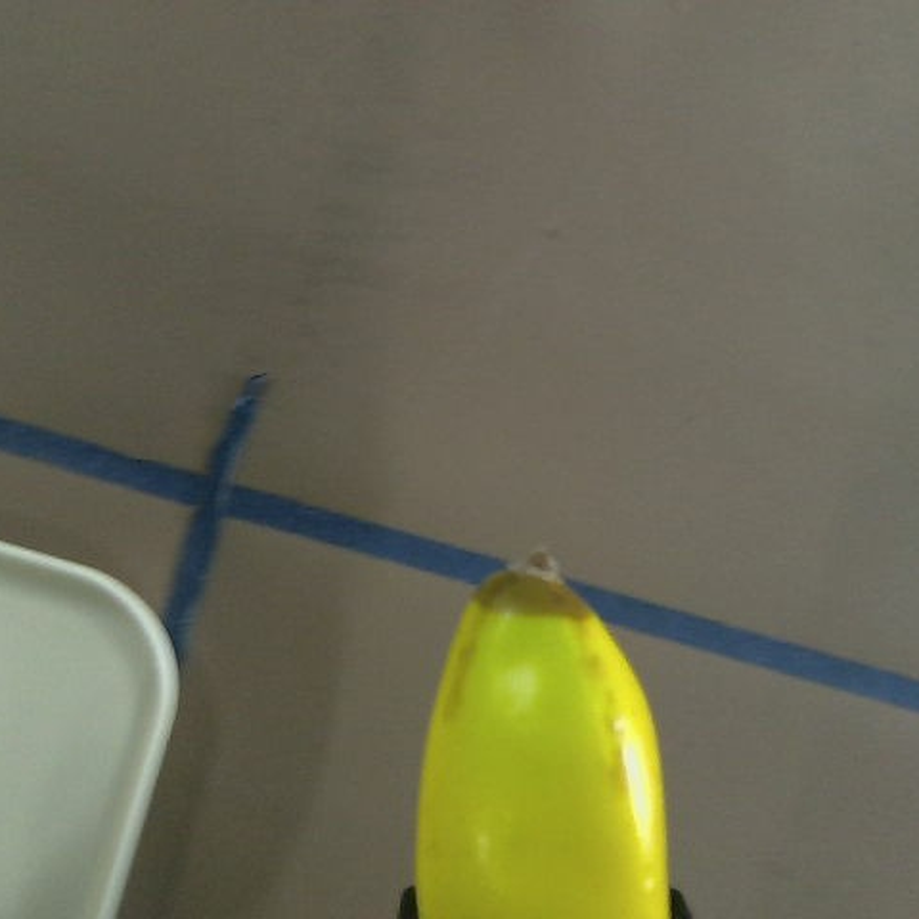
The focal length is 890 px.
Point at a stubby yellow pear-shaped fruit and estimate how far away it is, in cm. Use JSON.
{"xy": [542, 785], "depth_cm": 16.1}
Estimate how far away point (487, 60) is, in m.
0.29
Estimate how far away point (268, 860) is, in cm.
25.7
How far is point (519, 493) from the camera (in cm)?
27.9
